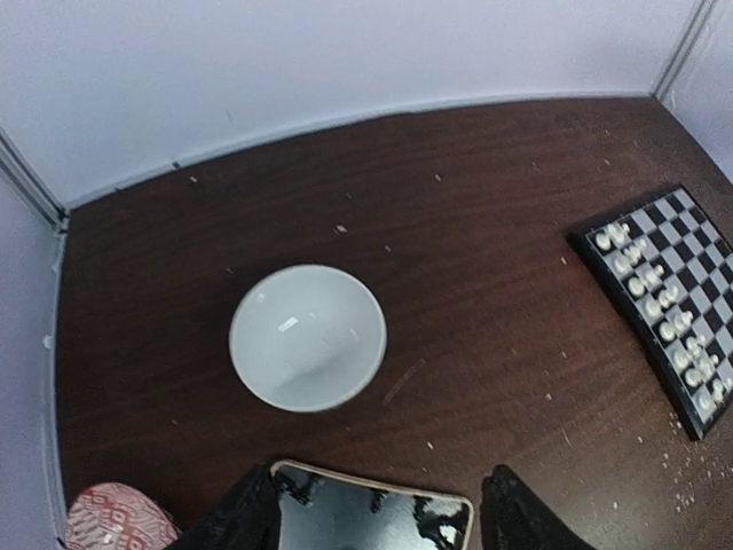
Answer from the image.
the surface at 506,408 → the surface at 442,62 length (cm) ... 46.1
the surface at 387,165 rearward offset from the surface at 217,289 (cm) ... 8.6
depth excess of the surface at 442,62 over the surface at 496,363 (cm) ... 14.2
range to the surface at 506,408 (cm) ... 32.3
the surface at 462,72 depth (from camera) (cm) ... 51.0
